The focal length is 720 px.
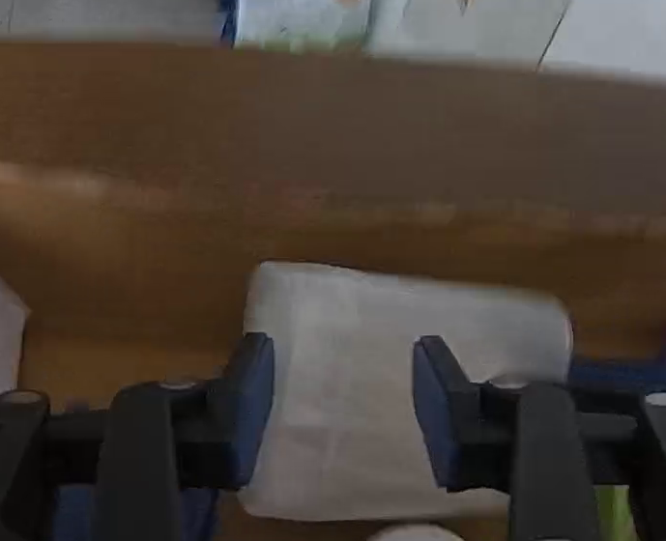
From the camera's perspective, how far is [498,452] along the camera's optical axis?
0.329ft

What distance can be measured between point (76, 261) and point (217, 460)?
0.356ft

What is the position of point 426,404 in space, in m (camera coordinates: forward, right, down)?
(0.124, 0.016, 0.023)

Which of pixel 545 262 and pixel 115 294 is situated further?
pixel 545 262

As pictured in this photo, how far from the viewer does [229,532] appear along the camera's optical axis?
0.185 meters

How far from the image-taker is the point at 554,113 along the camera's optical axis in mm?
379

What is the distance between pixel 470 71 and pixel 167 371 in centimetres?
25.5

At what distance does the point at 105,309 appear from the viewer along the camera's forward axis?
201 millimetres

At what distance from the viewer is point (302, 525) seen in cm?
19.0

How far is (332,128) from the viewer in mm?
317

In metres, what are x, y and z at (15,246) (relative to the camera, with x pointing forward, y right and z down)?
(0.182, -0.085, -0.005)

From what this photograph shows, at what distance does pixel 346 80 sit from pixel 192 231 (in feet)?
0.599

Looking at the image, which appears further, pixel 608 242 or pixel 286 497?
pixel 608 242

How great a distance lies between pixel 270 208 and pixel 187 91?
5.65 inches

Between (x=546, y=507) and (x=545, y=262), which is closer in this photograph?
(x=546, y=507)

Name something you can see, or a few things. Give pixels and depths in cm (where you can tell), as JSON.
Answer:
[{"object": "open cardboard box", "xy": [353, 227], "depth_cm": 19.3}, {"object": "translucent white container", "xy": [401, 362]}]

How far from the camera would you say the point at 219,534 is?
183 millimetres

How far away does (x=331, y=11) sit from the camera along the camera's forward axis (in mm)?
1451
